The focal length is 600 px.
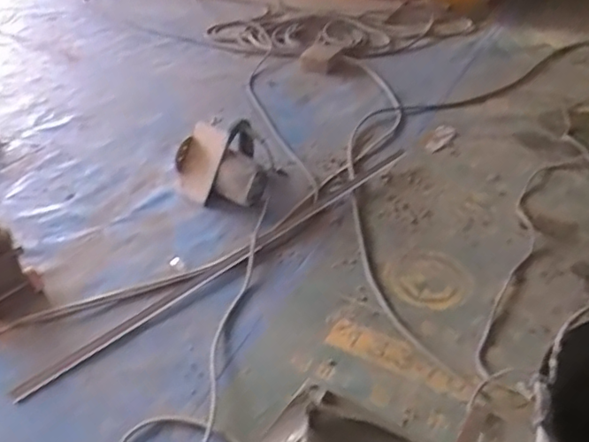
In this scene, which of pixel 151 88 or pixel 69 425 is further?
pixel 151 88

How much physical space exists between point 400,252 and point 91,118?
3.066ft

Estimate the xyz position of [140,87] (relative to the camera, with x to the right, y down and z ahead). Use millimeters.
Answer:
(-449, -390, 1752)

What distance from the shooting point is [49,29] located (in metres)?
2.031

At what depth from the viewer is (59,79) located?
6.043 feet

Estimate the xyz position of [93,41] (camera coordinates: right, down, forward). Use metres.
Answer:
(-0.658, -0.588, 1.967)

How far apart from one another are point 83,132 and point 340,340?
94.9cm

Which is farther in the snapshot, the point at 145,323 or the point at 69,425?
the point at 145,323

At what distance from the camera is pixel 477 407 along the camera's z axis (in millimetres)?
926

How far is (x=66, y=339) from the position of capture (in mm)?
1027

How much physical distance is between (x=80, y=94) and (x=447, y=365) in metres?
1.292

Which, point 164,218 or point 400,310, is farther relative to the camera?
point 164,218

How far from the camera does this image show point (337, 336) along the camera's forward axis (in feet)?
3.420

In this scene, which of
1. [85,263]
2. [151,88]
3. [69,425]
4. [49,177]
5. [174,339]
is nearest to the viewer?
[69,425]

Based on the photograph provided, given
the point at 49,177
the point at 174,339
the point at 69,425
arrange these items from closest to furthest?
the point at 69,425 < the point at 174,339 < the point at 49,177

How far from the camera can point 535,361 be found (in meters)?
1.033

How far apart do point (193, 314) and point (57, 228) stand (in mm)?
373

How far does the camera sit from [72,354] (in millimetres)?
1001

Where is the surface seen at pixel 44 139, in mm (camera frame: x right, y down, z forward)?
(-620, -203, 1493)

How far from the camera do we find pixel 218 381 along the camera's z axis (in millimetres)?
938

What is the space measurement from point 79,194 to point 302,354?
68.9 centimetres

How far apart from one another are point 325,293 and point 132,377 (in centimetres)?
38.5

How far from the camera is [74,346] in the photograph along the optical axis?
3.341 ft
